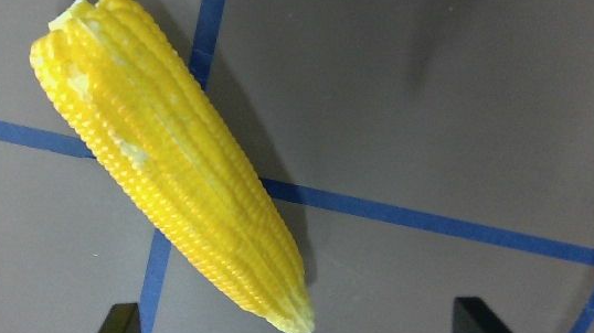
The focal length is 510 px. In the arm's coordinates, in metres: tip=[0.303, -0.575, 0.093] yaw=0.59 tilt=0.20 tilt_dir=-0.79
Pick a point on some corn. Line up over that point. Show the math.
Corn: pixel (108, 68)
Going straight down, the gripper lands at: (274, 206)
Offset right in the picture ≈ -0.061 m
Offset up in the picture ≈ 0.070 m
Picture right, in the arm's axes = (cos(yaw), sin(yaw)) = (cos(0.59), sin(0.59)) = (0.831, 0.556)
Picture up, in the arm's axes = (-sin(yaw), cos(yaw)) = (-0.556, 0.831)
Move = offset right × picture right + offset up × picture up = -0.061 × (0.831, 0.556) + 0.070 × (-0.556, 0.831) = (-0.090, 0.024) m
Goal = tip + move = (0.303, -0.575) + (-0.090, 0.024) = (0.213, -0.551) m
Length of the move = √((-0.090)² + 0.024²) = 0.093 m
Lined up already (within 0.02 m)? 0.093 ≥ 0.02, so no
